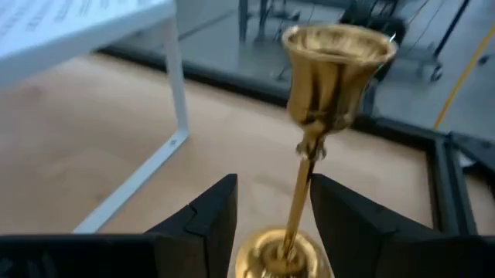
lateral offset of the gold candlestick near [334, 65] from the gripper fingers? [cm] Right: 1.4 centimeters.
